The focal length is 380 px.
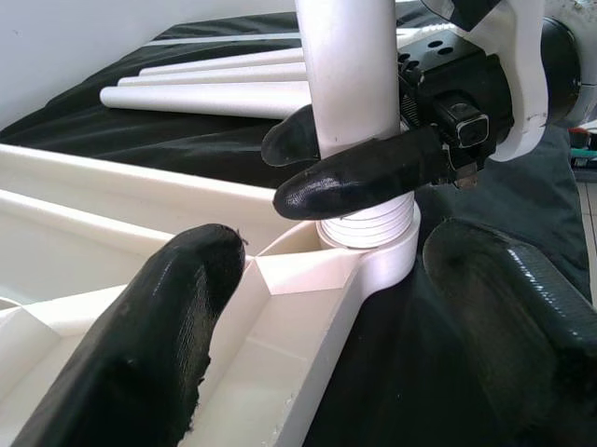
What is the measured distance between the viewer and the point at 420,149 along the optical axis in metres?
0.148

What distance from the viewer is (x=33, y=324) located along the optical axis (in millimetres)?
223

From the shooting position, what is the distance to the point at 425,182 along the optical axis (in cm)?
15.5

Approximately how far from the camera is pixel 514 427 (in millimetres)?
67

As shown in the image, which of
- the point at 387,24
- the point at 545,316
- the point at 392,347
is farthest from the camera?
the point at 392,347

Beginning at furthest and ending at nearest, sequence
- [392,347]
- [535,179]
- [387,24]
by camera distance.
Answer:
1. [535,179]
2. [392,347]
3. [387,24]

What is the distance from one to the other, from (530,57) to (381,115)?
0.189 feet

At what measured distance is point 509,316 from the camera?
66mm

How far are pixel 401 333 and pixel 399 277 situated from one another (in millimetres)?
34

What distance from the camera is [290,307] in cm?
21.2

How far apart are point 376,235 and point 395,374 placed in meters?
0.071

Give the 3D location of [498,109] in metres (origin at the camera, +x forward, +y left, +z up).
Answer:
(0.153, -0.082, 0.047)

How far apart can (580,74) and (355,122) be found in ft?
0.313

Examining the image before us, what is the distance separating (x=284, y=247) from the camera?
0.224 m

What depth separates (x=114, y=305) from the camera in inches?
2.69

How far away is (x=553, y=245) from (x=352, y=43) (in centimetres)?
19.5

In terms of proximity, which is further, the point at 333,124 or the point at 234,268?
the point at 333,124

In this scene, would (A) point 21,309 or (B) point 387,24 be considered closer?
(B) point 387,24

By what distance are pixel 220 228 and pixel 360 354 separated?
0.450ft

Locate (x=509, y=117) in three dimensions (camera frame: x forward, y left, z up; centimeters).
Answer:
(15.5, -8.8, 4.4)

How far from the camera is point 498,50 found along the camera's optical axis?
0.474ft

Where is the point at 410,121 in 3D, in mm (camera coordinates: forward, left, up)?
(170, -50, 46)
